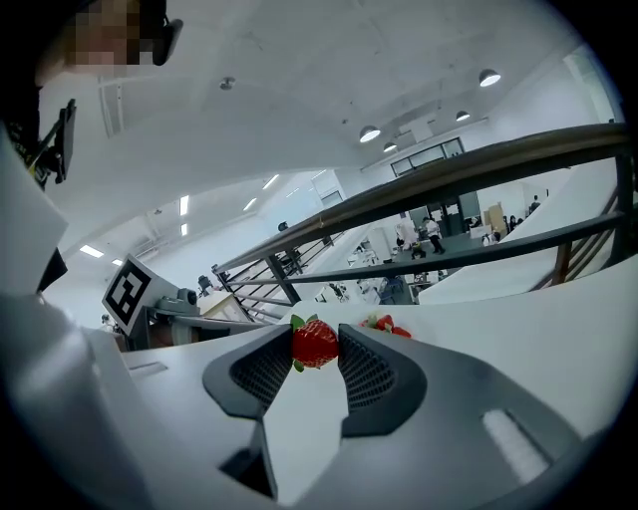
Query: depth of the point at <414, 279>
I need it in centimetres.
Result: 426.0 centimetres
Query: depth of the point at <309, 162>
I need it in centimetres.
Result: 359.0 centimetres
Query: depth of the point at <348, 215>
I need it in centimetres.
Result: 40.9 centimetres
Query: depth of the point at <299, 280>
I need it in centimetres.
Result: 75.0 centimetres
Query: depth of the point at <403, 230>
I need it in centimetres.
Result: 700.4 centimetres
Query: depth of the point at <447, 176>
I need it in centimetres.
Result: 23.0 centimetres
